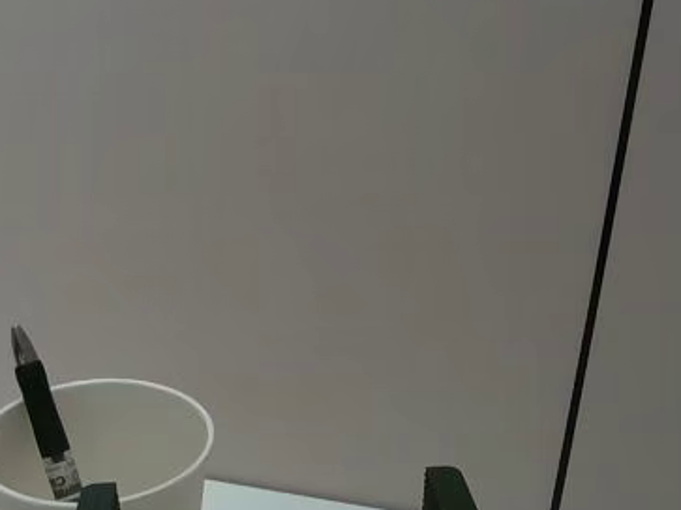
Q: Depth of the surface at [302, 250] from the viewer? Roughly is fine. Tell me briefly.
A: The camera sees the surface at [302, 250] at a depth of 0.39 m.
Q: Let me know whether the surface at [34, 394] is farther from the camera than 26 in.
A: No.
